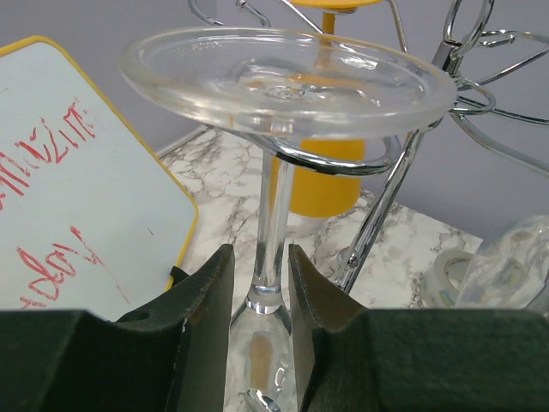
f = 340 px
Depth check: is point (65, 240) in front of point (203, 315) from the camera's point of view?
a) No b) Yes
a)
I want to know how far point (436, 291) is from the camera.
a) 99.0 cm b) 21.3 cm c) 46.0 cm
c)
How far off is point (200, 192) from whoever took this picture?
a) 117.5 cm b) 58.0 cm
b)
